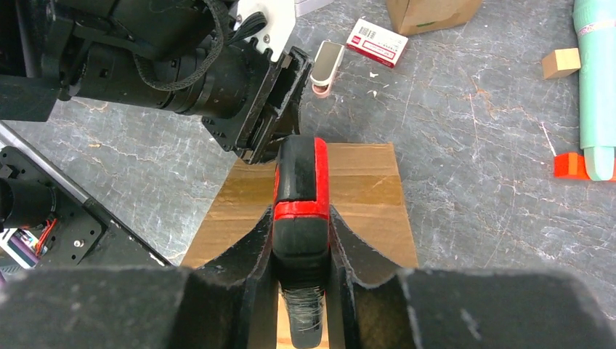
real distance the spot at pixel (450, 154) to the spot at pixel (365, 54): 16.5 centimeters
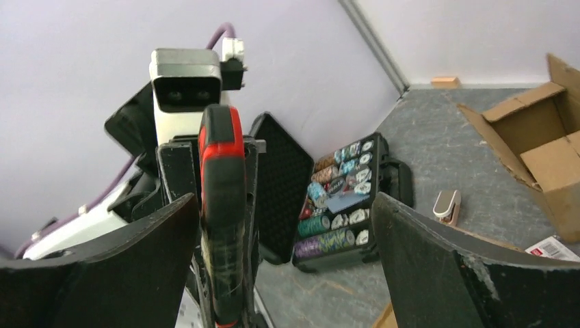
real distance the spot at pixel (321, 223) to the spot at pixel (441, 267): 56.4 centimeters
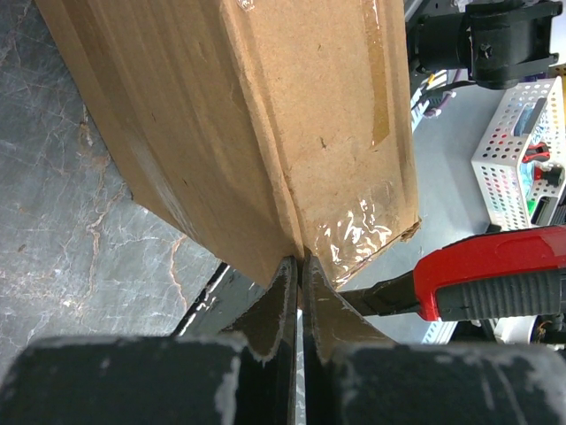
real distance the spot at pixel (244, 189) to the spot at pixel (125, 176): 15.9 centimeters
